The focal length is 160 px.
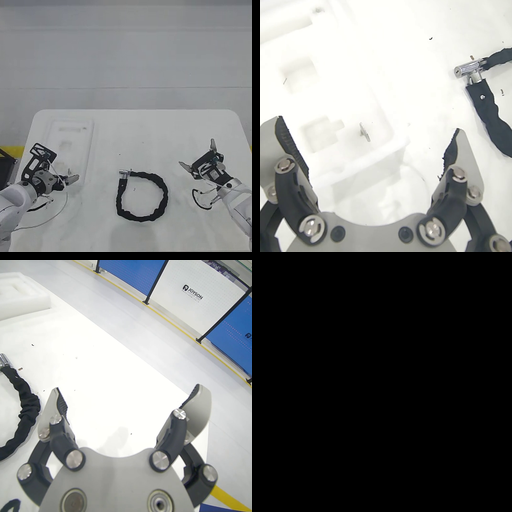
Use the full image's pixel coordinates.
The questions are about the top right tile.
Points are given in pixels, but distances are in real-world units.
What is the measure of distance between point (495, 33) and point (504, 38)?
0.066ft

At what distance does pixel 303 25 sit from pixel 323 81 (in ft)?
0.326

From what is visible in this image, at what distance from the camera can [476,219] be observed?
0.077m

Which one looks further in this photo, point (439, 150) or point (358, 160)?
point (439, 150)

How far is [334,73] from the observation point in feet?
0.750

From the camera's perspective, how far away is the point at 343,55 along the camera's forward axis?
0.762 ft

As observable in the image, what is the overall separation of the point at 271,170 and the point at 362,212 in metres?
0.183

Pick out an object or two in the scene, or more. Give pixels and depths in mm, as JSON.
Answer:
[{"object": "small metal key", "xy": [363, 131], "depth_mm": 220}]

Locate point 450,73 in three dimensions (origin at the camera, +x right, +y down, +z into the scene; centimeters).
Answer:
(11.2, -9.1, 28.3)

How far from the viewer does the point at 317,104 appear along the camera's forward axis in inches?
8.69

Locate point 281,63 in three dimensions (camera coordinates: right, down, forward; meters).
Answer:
(-0.156, -0.094, 0.221)

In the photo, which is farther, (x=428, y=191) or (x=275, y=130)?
(x=428, y=191)

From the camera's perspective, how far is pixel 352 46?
0.235m

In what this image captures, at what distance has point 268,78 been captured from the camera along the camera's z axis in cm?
21.4

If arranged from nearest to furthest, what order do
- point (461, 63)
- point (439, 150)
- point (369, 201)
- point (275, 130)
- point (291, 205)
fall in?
point (291, 205)
point (275, 130)
point (369, 201)
point (439, 150)
point (461, 63)

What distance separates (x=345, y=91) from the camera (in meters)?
0.227

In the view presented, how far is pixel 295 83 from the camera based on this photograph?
0.723 ft

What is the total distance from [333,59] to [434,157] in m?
0.217
